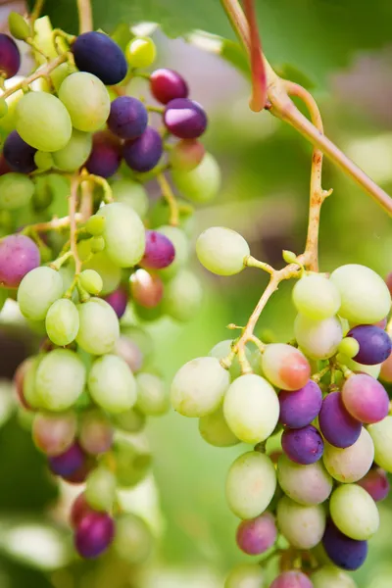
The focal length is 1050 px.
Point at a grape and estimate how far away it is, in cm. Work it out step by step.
Pixel: (251, 408)
Edge pixels: (248, 373), (255, 443)
Size in pixels = √((255 − 248)² + (443 − 373)²) = 70 px
True size ≈ 2.1 cm
Depth = focal length × true size ÷ size in pixels = 1050 × 2.1 ÷ 70 = 31.5 cm
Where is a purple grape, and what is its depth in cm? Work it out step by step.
Pixel: (338, 422)
Edge pixels: (326, 396), (348, 446)
Size in pixels = √((348 − 326)² + (446 − 396)²) = 55 px
True size ≈ 1.7 cm
Depth = focal length × true size ÷ size in pixels = 1050 × 1.7 ÷ 55 = 32.5 cm
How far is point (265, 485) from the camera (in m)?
0.336
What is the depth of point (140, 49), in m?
0.380
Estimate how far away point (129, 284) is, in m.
0.390
